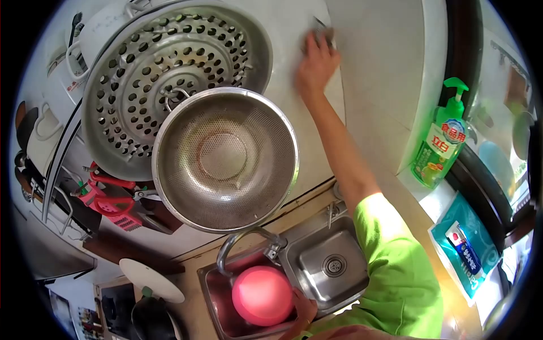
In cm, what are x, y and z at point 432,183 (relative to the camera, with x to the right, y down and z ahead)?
(36.6, 4.3, 28.1)

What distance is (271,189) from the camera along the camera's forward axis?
0.274m

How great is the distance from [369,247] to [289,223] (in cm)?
46.4

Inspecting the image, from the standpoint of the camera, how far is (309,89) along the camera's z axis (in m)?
0.302

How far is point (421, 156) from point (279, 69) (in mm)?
362

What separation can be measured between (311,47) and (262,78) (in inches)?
5.40

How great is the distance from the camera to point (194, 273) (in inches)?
23.45

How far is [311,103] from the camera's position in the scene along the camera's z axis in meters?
0.314

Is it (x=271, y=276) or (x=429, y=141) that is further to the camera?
(x=271, y=276)

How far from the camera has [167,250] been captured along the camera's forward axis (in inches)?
21.82

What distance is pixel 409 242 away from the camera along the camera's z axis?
0.153 meters

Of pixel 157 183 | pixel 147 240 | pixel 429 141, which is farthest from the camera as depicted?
pixel 147 240

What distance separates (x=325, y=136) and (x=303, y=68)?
138mm

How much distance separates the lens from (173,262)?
1.879ft

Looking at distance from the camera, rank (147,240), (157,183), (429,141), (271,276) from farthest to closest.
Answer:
(271,276), (147,240), (429,141), (157,183)

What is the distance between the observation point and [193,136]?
23.7cm

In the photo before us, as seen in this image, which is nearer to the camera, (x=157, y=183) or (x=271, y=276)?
(x=157, y=183)

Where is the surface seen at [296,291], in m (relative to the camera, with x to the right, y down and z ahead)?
(0.071, 0.444, 0.492)

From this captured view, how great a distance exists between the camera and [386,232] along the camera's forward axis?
182 mm

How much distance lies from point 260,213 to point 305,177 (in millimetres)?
355

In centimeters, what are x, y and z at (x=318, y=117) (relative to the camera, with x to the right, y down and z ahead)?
(8.0, -8.8, 31.5)

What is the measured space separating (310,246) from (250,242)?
27.2cm
